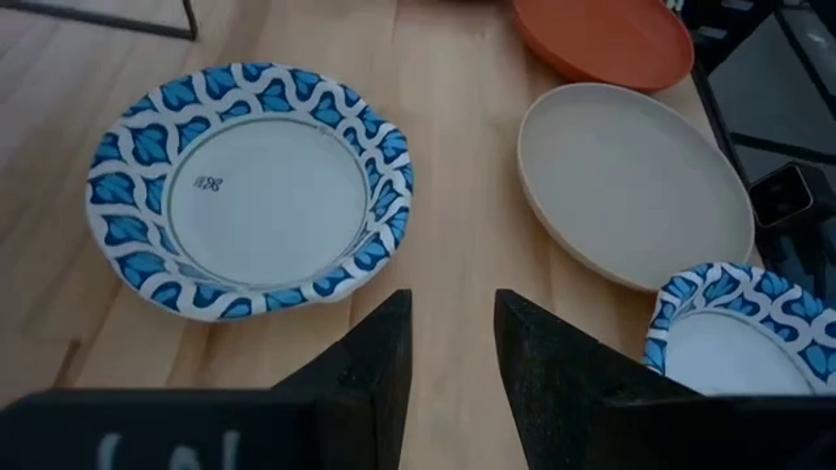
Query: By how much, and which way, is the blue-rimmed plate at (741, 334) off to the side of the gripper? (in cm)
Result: Right 22 cm
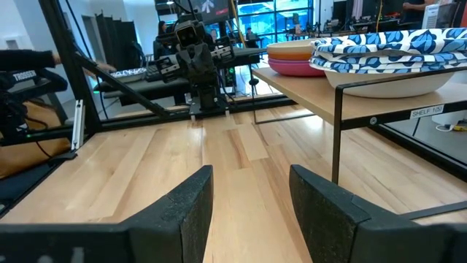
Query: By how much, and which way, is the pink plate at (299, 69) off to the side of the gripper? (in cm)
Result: Right 11 cm
